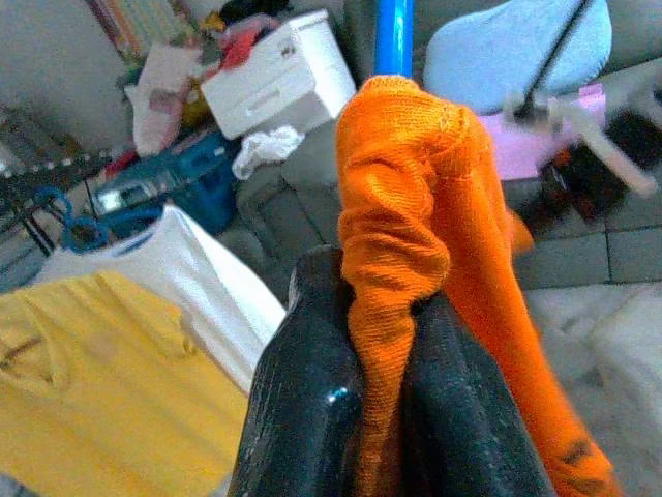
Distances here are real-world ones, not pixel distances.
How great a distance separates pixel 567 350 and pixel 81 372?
3.401 feet

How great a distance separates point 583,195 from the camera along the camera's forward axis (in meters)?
0.33

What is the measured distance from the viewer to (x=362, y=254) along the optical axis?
6.8 cm

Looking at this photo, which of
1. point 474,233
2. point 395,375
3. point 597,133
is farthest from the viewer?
point 597,133

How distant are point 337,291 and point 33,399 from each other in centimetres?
90.8

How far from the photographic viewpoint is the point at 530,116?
0.33 m

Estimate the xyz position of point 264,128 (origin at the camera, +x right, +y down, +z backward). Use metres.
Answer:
(-0.215, -0.368, -1.299)

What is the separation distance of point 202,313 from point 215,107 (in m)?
0.74

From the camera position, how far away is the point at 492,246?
0.293 feet

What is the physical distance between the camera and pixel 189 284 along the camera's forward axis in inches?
33.16

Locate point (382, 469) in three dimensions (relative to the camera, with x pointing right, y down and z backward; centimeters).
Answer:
(0.7, 3.3, -6.1)

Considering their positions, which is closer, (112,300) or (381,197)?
(381,197)

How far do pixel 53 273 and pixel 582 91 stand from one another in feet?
4.19

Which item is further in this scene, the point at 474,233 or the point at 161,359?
the point at 161,359

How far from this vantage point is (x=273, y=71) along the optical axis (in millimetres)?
1197

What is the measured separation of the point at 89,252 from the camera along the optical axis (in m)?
0.89

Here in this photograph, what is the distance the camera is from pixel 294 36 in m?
1.13

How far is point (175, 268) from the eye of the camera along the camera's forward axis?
849mm

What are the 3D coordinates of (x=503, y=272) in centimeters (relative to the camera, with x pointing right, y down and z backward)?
(3.8, 0.6, -9.3)

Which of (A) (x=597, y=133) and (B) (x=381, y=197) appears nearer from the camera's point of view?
(B) (x=381, y=197)

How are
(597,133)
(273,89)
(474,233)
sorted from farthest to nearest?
(273,89)
(597,133)
(474,233)

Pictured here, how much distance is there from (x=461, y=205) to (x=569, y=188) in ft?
0.98
